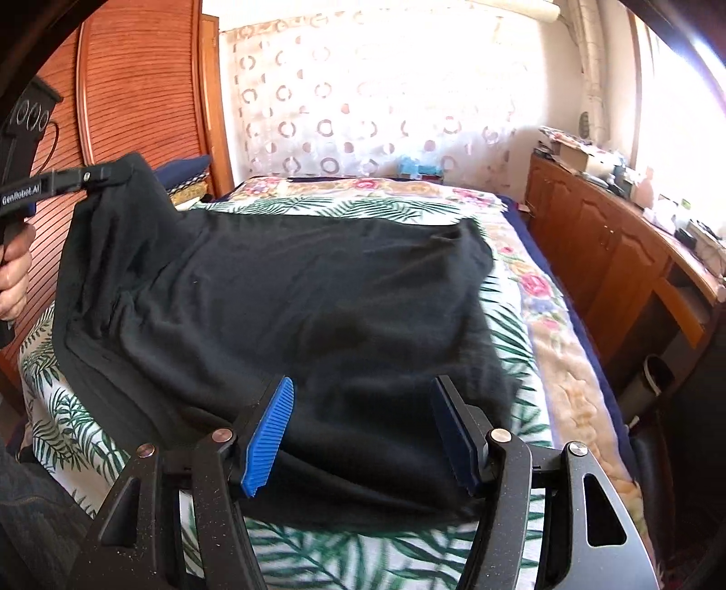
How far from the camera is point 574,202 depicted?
116.1 cm

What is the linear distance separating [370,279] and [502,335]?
123 mm

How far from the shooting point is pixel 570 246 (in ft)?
4.06

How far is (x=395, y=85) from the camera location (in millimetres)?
1486

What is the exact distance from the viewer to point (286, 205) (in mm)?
436

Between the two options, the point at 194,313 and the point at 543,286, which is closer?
the point at 194,313

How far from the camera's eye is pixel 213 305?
23.3 centimetres

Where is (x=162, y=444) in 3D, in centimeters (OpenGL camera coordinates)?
(-12.4, -8.3, -12.6)

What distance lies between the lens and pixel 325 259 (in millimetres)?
284

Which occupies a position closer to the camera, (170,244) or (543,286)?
(170,244)

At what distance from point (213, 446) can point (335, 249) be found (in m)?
0.26

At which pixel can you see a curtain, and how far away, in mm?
[363,90], 1540 mm

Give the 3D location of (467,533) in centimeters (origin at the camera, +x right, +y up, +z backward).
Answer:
(5.2, -11.2, -10.2)

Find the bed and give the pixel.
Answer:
(521, 290)

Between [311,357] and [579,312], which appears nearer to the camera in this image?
[311,357]

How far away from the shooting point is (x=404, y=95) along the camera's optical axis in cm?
152.6

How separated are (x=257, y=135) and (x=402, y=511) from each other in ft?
8.03

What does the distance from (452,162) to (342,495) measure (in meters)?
2.12

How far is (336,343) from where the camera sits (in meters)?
0.19
